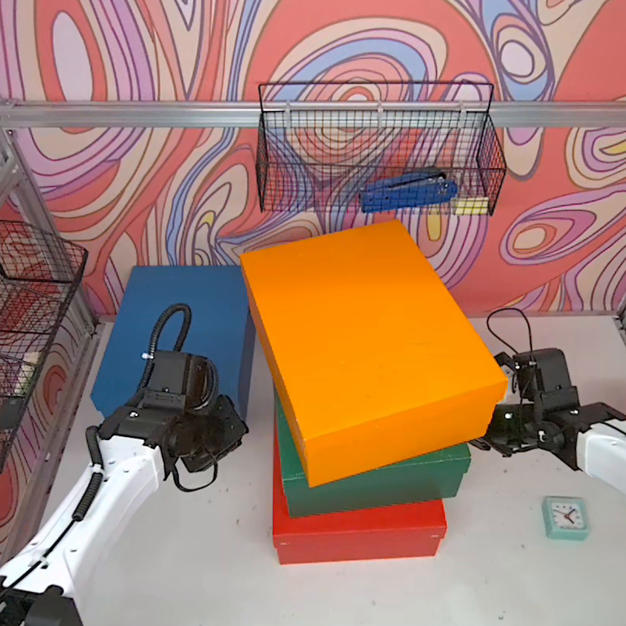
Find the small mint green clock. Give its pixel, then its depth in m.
(564, 519), 0.914 m
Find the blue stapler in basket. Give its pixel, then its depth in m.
(411, 190), 0.830 m
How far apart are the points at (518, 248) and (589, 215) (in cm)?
14.0
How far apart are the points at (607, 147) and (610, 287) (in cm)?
34.1
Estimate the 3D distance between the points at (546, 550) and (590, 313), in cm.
59.8
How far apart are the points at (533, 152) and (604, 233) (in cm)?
24.6
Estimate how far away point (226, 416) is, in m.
0.76
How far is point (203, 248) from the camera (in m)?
1.14
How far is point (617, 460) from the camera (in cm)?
58.4
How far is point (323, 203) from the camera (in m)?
1.06
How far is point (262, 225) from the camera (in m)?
1.10
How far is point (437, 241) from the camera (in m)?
1.14
